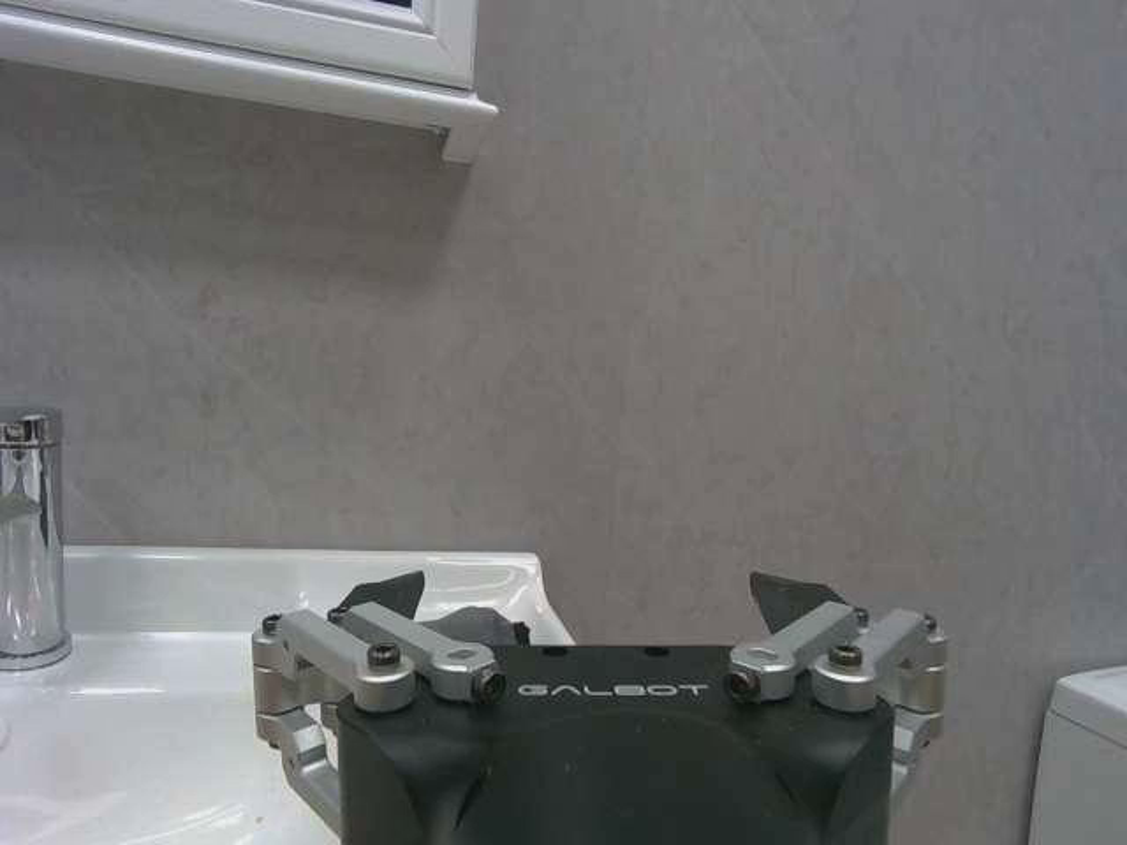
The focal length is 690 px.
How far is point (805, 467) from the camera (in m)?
0.758
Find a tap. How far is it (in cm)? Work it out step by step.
Position in the image: (32, 624)
Edge pixels: (35, 409), (35, 668)
Apparent span = 668 − 409 = 259 px
Actual span ≈ 19.3 cm
Depth = focal length × actual span ÷ apparent span = 690 × 19.3 ÷ 259 = 51.4 cm
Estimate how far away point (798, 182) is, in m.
0.724
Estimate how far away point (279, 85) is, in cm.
49.4
